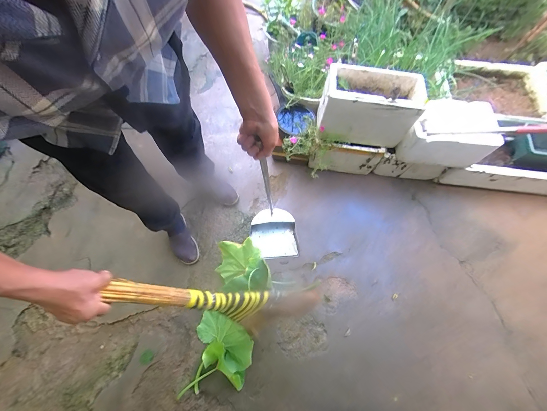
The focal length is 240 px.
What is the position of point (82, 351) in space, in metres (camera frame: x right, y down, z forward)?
(-0.752, 0.573, 0.936)

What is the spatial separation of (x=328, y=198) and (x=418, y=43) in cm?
83.5

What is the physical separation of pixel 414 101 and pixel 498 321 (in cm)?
101.0

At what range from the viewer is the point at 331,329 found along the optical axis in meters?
1.01

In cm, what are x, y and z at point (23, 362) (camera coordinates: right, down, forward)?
(-98.3, 61.3, 93.2)

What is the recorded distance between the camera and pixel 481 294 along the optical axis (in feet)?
3.50

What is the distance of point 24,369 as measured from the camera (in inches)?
36.48

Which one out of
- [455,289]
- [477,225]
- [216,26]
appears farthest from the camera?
[477,225]

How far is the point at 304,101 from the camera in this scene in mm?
1153

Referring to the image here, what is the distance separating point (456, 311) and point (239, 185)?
3.788 feet

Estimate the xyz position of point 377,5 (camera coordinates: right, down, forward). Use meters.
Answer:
(0.501, -0.959, 1.141)

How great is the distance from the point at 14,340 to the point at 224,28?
1.38 metres

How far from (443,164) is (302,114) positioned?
693mm

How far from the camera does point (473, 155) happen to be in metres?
0.96

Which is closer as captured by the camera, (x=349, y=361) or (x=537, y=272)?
(x=349, y=361)

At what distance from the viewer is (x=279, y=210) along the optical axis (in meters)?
1.14

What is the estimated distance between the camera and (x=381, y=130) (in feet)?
3.29

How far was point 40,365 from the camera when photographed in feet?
3.05

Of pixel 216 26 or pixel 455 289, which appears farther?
pixel 455 289

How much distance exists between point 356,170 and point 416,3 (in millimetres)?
977

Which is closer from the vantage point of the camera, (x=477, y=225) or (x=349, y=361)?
(x=349, y=361)

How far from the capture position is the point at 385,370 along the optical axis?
948 mm

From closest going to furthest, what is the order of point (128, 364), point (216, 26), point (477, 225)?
point (216, 26), point (128, 364), point (477, 225)
